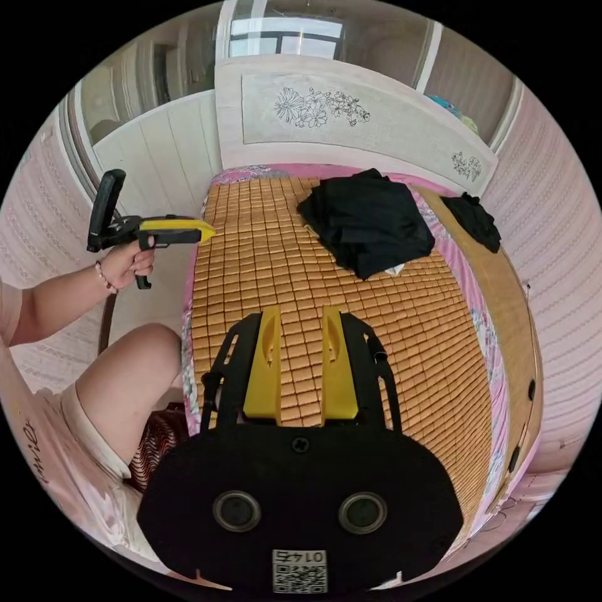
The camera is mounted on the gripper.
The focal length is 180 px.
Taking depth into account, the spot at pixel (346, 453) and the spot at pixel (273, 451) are 22 mm apart.
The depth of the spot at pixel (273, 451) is 42 mm.
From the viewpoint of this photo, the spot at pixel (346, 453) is 41 mm away.
